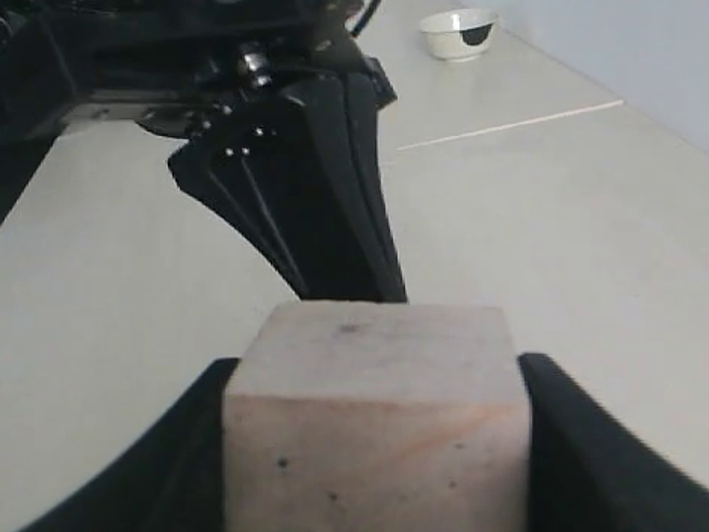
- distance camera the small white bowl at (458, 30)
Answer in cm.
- 105.0 cm.
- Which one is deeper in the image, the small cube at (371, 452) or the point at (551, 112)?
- The point at (551, 112).
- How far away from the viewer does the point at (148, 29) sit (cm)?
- 17.8 cm.
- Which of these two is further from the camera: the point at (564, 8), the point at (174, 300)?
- The point at (564, 8).
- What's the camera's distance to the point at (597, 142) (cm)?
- 75.3 cm.
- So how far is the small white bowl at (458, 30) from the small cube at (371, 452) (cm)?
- 103.6 cm.
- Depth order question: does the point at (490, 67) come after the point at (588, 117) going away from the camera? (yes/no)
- Yes.
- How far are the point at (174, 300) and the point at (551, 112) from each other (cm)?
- 48.0 cm.
